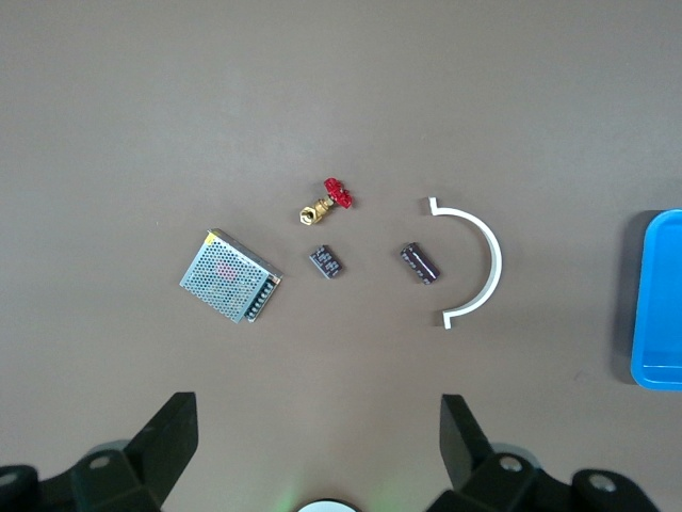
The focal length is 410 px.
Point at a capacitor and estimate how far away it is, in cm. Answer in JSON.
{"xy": [419, 262], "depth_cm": 61.0}
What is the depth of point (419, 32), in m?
0.580
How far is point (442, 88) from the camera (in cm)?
59.0
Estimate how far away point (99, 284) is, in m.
0.691
